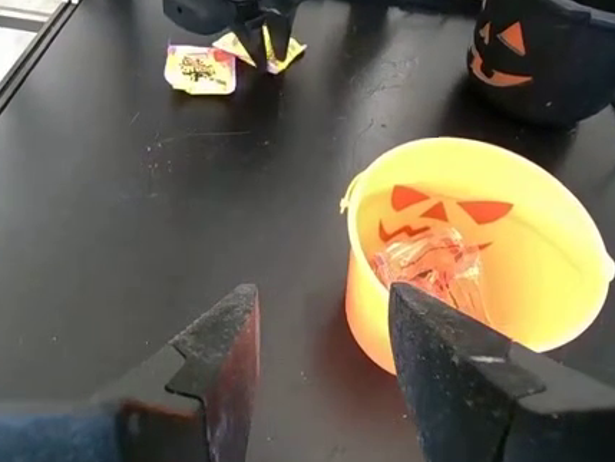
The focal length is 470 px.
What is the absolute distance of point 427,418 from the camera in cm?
8.7

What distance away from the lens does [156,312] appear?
1.121ft

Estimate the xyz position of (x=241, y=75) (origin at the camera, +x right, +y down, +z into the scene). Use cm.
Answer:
(-7.1, -16.7, 49.7)

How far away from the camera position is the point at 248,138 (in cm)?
44.6

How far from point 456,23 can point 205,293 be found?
1.517 ft

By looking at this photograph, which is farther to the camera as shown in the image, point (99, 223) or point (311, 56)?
point (311, 56)

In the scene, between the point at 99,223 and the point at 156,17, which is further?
the point at 156,17

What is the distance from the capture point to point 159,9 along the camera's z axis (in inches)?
21.55

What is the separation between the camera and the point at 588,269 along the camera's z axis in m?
0.27

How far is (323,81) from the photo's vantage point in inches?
19.81

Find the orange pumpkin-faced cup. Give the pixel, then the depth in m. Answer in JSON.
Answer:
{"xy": [479, 270], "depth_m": 0.341}

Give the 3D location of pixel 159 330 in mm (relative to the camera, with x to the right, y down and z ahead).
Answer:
(-108, 73, 334)

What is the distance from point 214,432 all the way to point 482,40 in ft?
1.60

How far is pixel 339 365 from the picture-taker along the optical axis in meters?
0.34

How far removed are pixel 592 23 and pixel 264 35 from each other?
0.28 m

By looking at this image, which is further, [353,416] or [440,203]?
[440,203]

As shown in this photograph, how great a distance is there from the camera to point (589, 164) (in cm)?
47.4

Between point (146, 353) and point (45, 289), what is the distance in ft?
0.32
